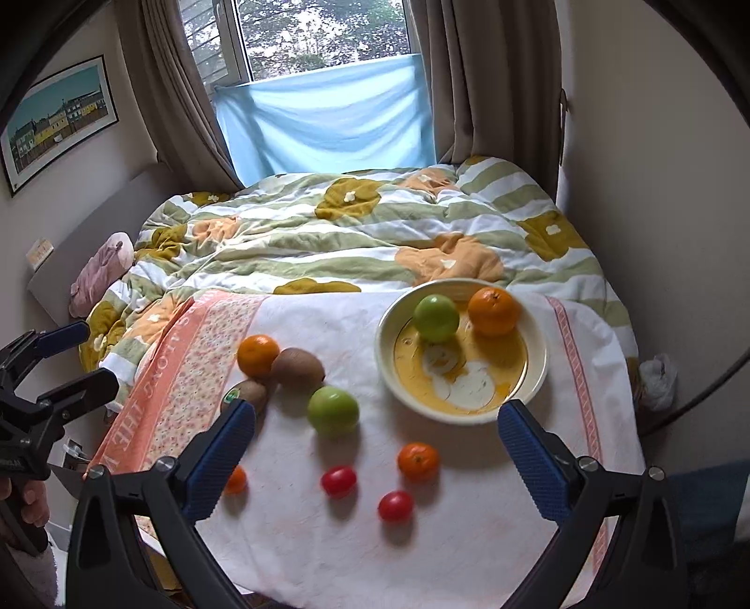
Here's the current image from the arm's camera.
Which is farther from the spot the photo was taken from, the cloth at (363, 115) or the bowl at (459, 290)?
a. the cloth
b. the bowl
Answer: a.
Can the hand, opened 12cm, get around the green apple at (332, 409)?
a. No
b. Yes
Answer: b.
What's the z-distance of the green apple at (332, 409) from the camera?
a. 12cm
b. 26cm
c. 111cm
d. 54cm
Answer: b.
